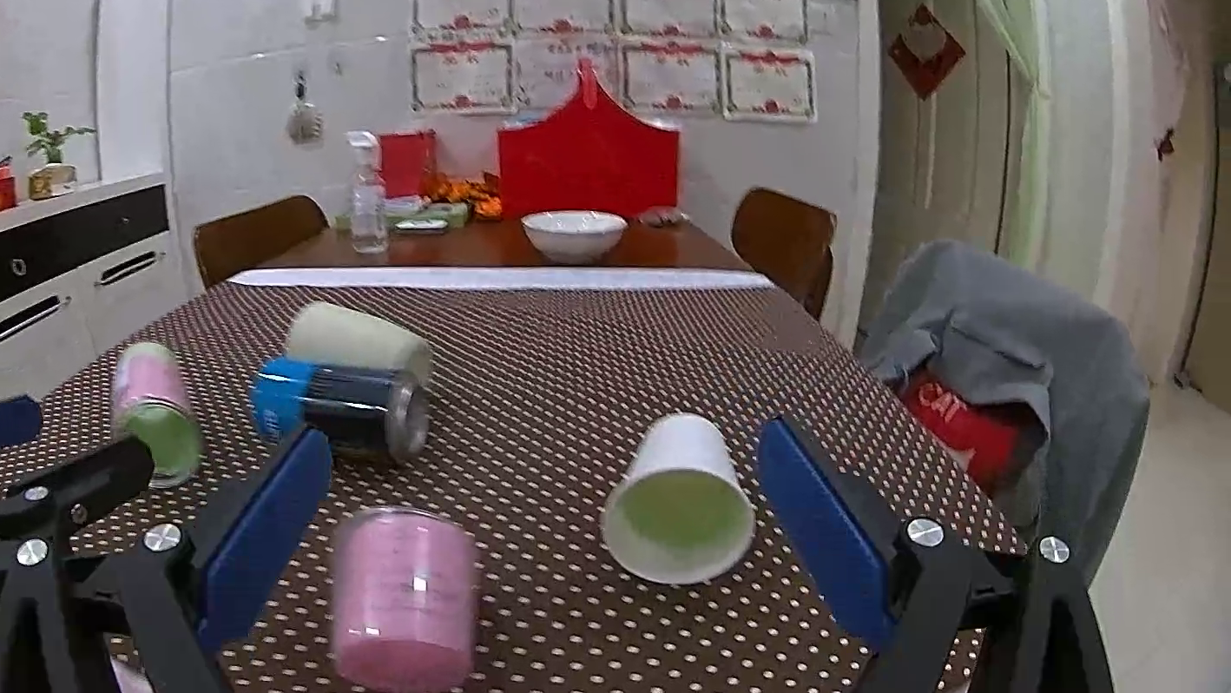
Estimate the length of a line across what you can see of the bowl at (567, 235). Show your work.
True size ≈ 14.8 cm
Edges: (528, 237), (621, 237)
Size in pixels = 621 - 528 = 93 px
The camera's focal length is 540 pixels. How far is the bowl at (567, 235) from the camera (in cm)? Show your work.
Distance from the camera = focal length × true size / size in pixels = 540 × 14.8 / 93 = 85.9 cm
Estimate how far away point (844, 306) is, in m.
1.486
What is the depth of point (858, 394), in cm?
41.1
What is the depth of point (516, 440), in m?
0.380
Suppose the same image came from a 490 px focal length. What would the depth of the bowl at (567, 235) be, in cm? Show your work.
Distance from the camera = focal length × true size / size in pixels = 490 × 14.8 / 93 = 78.0 cm
